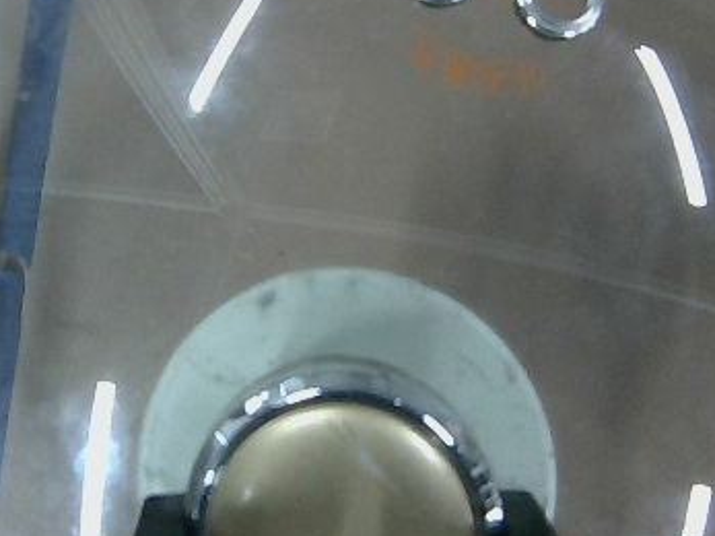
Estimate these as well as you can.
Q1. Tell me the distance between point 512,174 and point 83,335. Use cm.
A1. Just about 11.3 centimetres.

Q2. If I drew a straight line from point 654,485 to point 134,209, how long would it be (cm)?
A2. Roughly 14.2 centimetres in a straight line.

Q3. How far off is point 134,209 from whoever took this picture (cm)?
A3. It's 22.9 centimetres away.

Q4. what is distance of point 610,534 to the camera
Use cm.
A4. I'd estimate 24.4 centimetres.

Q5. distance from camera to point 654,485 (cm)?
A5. Somewhere near 24.0 centimetres.

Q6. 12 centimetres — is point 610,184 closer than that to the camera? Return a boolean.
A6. False

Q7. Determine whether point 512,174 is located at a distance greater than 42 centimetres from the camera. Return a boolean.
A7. False

